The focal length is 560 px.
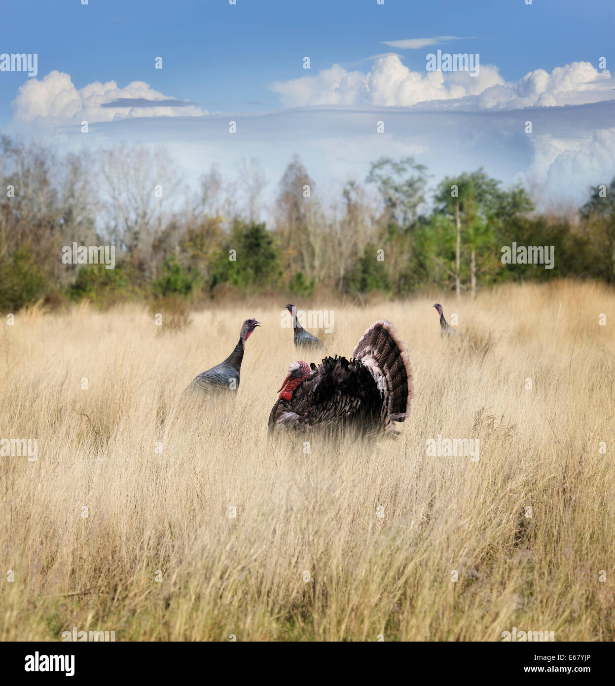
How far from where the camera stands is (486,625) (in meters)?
2.65

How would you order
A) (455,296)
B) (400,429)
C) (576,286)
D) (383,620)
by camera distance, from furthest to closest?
1. (455,296)
2. (576,286)
3. (400,429)
4. (383,620)

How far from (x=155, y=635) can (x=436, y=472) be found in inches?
89.6

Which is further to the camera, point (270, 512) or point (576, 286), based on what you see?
point (576, 286)

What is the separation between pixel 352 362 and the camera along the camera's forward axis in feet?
14.2

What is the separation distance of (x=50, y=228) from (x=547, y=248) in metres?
37.1

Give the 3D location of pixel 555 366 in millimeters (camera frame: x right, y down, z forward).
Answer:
(3403, 329, 7695)

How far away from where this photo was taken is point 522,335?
425 inches

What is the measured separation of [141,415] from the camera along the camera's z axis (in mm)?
5398

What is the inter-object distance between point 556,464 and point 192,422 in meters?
3.16

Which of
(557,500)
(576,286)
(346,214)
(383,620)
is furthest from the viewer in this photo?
(346,214)

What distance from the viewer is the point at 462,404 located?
5816 mm

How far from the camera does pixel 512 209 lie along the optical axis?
84.1 feet

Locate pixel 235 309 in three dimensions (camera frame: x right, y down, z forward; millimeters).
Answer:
(-2535, -1164, 19578)

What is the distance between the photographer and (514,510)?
372 centimetres

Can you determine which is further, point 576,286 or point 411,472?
point 576,286

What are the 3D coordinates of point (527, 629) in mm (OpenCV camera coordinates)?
(1078, 1403, 2744)

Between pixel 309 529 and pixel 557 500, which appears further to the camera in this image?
pixel 557 500

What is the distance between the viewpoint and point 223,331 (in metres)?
11.9

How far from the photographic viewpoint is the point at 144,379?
6.45 metres

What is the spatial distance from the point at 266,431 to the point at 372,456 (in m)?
1.24

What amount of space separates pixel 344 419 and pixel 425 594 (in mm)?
1739

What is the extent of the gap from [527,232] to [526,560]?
2048 centimetres
